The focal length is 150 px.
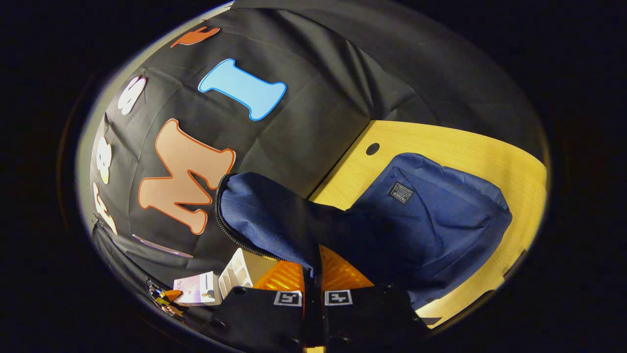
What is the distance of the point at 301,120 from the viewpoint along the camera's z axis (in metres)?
0.349

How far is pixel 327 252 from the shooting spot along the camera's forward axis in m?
0.120

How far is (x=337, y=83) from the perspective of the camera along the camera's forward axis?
307 mm

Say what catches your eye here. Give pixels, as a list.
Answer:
- blue schoolbag (431, 220)
- book (195, 290)
- table (460, 147)
- bookshelf (237, 269)

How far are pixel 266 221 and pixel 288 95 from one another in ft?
1.161

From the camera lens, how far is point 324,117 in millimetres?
367

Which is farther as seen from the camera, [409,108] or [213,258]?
[213,258]

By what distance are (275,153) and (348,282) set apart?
1.200ft

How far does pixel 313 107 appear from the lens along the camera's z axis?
338 millimetres

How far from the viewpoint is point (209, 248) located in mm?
419

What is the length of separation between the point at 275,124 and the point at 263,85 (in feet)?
0.444

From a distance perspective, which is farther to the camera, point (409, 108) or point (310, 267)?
point (409, 108)

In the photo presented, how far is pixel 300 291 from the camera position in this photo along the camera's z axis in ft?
0.226

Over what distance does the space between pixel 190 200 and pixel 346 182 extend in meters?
0.469

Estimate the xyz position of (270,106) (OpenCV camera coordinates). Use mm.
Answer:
(-108, -230, 299)

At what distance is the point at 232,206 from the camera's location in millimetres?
99

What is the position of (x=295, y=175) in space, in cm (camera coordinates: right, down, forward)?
(-5.4, -4.1, 43.1)

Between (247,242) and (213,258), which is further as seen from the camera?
(213,258)
